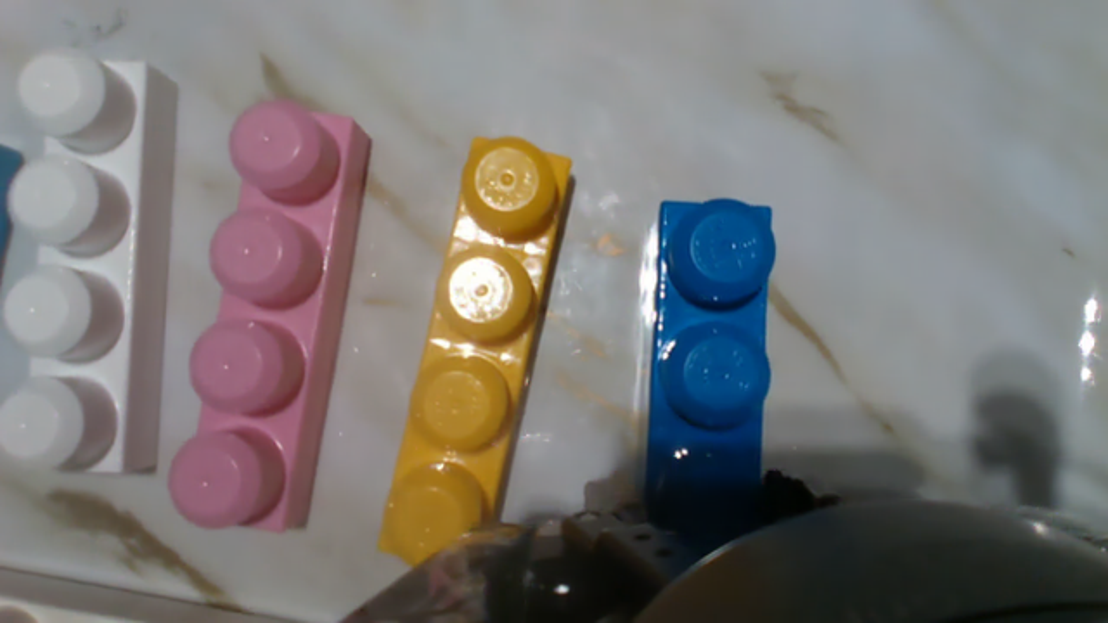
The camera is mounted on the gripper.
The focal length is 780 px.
Shove the blue brick located at <717, 250> toward the pink brick located at <283, 243>: does it go left or right in this picture?
Left
In the camera's view, should the gripper head left or right to get from the pink brick located at <283, 243> to the blue brick located at <717, 250>?
Right
